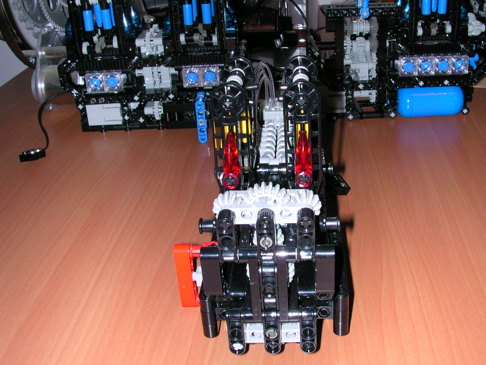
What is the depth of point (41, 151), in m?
0.533
